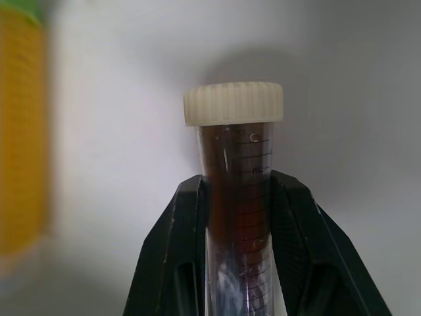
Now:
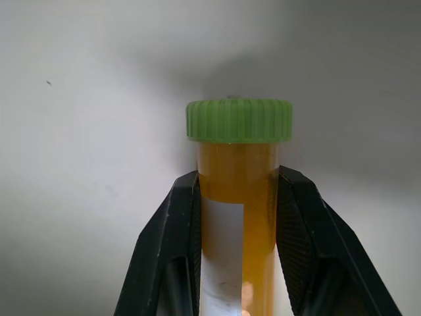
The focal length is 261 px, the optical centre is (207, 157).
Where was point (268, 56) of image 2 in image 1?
out of view
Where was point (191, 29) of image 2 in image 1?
out of view
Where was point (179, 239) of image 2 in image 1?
on the gripper
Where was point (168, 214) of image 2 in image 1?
on the gripper
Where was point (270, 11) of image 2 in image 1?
out of view
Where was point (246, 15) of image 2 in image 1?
out of view
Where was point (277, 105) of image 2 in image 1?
moved
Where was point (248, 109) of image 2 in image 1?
moved
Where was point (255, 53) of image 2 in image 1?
out of view
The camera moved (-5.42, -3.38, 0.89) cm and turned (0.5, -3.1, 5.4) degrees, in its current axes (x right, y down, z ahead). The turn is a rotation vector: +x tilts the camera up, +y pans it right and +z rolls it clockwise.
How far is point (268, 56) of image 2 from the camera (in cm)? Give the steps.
Same point in image 1: out of view, so can't triangulate
Depth by eye ≈ 9.8 cm
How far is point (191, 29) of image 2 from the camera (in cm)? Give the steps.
Same point in image 1: out of view, so can't triangulate
Depth by eye ≈ 9.8 cm
